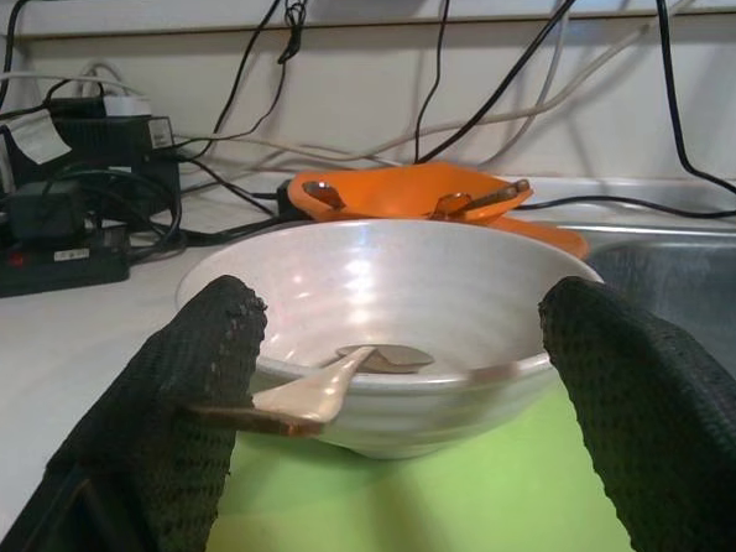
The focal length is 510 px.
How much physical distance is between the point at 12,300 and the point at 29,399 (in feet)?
0.490

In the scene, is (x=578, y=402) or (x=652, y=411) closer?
(x=652, y=411)

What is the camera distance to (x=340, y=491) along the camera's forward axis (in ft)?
0.566

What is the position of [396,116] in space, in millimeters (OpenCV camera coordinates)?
(32, -182, 565)

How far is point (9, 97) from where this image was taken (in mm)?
575

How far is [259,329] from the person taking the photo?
99 mm

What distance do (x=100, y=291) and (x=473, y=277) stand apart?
281 millimetres

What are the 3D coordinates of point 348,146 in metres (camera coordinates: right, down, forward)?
(-0.024, -0.154, 0.589)

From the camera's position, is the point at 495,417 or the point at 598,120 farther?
the point at 598,120

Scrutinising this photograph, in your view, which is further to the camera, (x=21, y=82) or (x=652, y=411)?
(x=21, y=82)

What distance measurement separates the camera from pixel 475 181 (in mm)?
454

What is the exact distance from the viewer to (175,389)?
64mm

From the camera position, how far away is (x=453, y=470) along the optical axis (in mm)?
183

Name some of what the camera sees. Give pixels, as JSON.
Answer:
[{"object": "spoon", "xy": [333, 376]}]

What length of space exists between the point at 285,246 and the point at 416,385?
0.139m

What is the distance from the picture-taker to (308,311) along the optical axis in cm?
23.8

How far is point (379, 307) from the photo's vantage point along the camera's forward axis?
25.2cm

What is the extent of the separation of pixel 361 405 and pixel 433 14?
48.0cm
